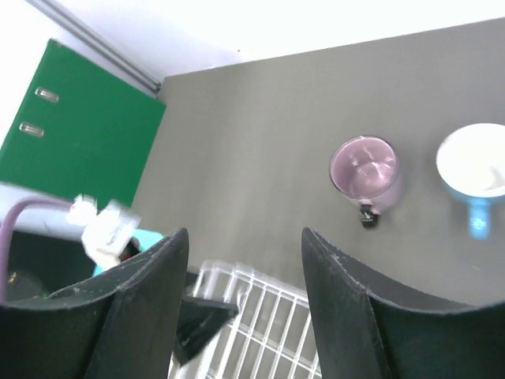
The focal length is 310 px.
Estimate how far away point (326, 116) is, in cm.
56.4
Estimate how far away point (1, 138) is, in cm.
61.7
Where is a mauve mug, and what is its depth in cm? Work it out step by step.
Position in the image: (365, 166)
Endpoints: (346, 142), (391, 206)
Apparent span = √((391 - 346)² + (206 - 142)²) = 78 px
Actual span ≈ 11.2 cm
Distance = focal length × actual span / apparent span = 310 × 11.2 / 78 = 44.5 cm
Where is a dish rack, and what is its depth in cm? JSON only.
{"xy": [269, 343], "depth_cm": 48.9}
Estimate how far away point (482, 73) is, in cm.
44.8
